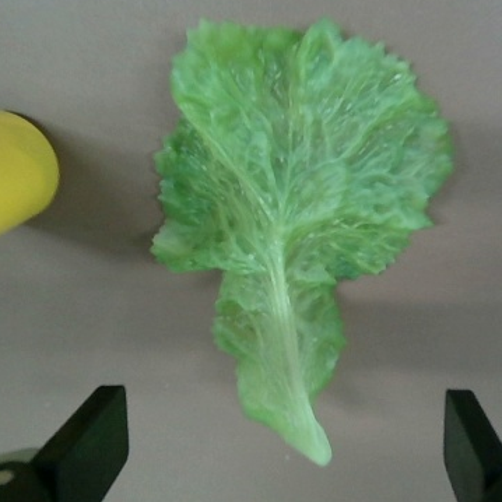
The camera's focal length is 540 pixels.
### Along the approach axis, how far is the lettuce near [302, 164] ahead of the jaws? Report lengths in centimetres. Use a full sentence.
The approach depth from the fingertips to the lettuce near [302, 164] is about 5.0 centimetres.

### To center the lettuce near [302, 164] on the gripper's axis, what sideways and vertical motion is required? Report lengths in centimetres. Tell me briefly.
Move 0.2 centimetres right and 7.0 centimetres up.

